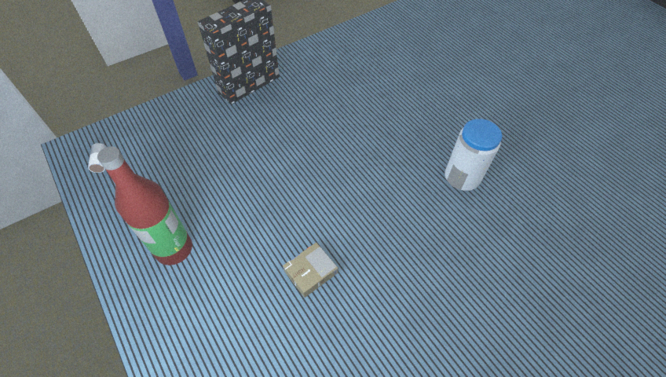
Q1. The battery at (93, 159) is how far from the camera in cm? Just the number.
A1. 92.4

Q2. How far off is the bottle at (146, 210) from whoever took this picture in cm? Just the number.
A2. 66.6

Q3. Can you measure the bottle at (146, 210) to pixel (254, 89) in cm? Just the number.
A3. 52.6

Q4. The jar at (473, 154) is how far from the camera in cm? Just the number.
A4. 82.1

